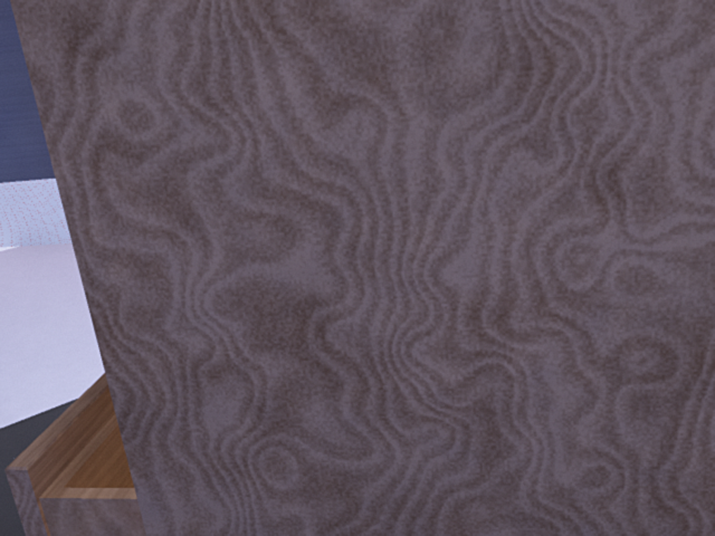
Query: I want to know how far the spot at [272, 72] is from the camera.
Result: 0.233 m
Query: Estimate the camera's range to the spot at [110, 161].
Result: 0.253 m
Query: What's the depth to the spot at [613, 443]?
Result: 0.258 m
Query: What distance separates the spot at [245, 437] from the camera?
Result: 0.284 m
